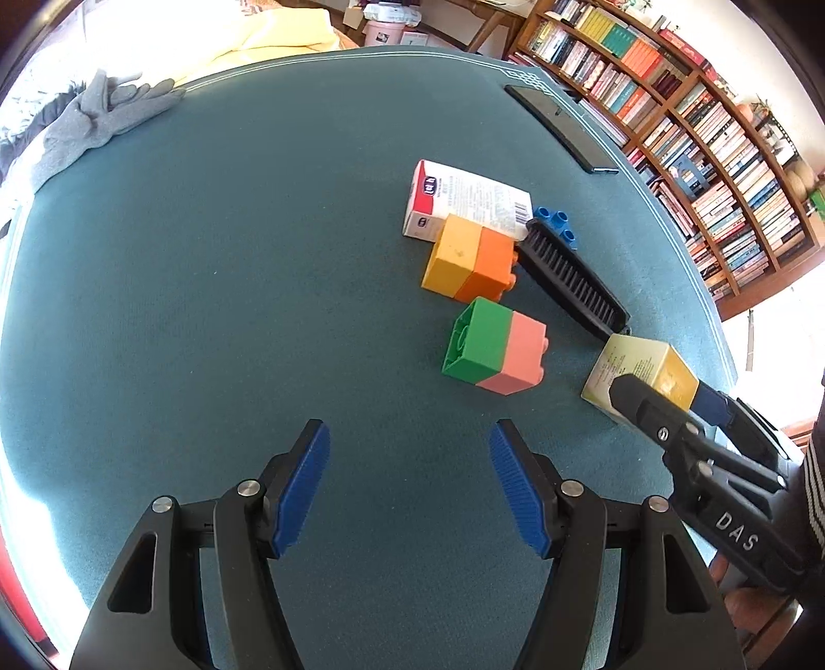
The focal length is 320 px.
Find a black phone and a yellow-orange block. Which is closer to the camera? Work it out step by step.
Black phone: pixel (568, 131), depth ≈ 27.3 cm
Yellow-orange block: pixel (454, 254), depth ≈ 14.5 cm
Depths: 14.5 < 27.3
Closer to the camera: yellow-orange block
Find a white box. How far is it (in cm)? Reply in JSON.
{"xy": [442, 191], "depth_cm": 16.5}
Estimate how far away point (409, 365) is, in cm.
15.5
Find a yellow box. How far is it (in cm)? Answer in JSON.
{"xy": [654, 361], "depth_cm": 11.5}
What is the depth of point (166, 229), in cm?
14.8
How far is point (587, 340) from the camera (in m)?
0.184
